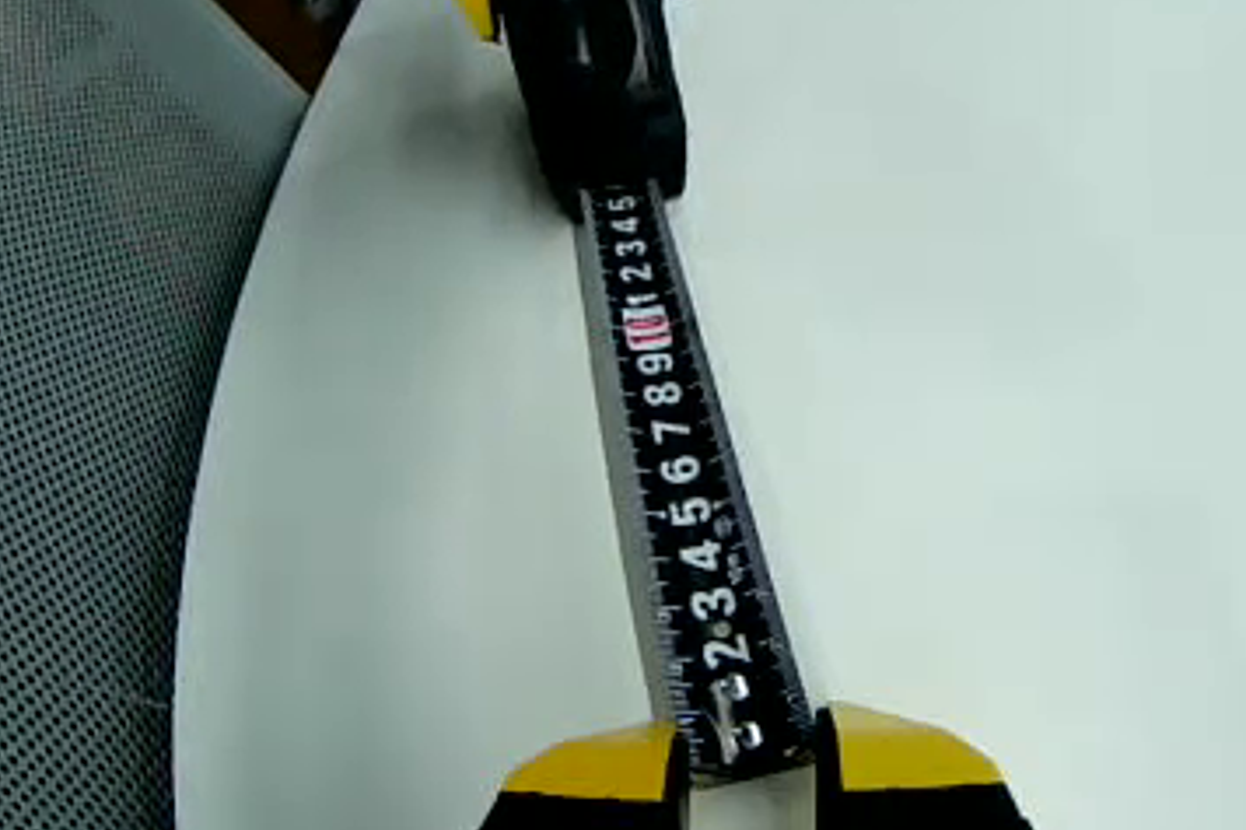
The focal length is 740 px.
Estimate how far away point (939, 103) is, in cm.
24.7
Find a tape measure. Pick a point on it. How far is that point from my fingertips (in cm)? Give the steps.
Where the fingertips would meet: pixel (754, 713), depth ≈ 12.5 cm
Tape measure: pixel (708, 614), depth ≈ 13.4 cm
Forward = object depth - fingertip depth = 13.4 - 12.5 = 0.9 cm
Right of the fingertips ≈ -0.9 cm
Down from the fingertips ≈ -1.7 cm
Straight-line distance = sqrt(forward^2 + right^2 + down^2) = sqrt(0.9^2 + (-0.9)^2 + (-1.7)^2) = 2.1 cm
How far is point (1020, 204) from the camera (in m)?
0.212
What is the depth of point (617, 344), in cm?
17.5
